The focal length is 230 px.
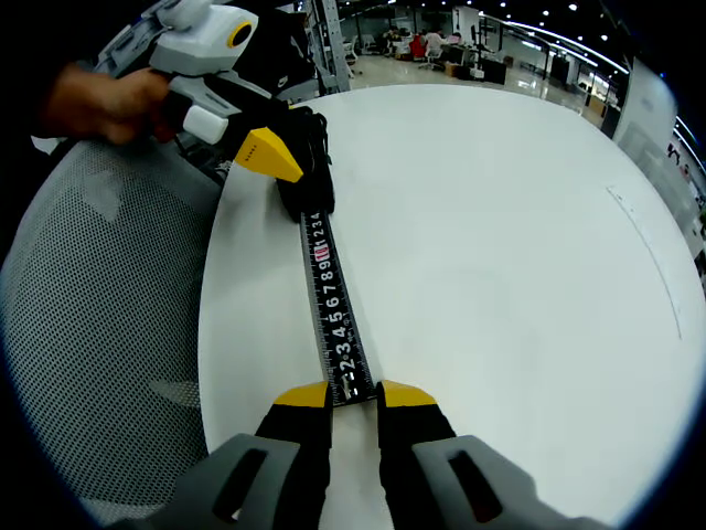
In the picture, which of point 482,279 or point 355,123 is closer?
point 482,279

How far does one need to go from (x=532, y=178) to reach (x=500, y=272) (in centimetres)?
16.5

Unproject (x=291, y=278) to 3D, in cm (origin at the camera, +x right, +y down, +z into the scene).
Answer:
(-4.9, 0.4, 17.2)

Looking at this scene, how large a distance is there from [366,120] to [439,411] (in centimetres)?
37.1

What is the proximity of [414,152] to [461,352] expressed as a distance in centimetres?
22.2

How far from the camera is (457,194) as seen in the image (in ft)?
0.655

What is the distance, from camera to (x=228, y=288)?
0.175m

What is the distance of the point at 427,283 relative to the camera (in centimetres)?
15.8

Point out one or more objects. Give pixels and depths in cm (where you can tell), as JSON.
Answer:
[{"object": "mesh chair", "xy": [100, 332]}, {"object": "blade", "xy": [329, 292], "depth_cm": 14.6}]

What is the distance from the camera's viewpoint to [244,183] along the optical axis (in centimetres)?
25.5

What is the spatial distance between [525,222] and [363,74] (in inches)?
169.71

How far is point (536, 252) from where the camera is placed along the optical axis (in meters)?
0.158

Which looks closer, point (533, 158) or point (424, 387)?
point (424, 387)

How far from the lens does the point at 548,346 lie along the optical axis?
0.390ft

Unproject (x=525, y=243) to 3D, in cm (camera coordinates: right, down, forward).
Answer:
(14.7, -2.6, 16.4)

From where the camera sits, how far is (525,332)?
5.03 inches

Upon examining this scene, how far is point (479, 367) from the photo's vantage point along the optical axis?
123 millimetres

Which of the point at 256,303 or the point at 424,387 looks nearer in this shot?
the point at 424,387
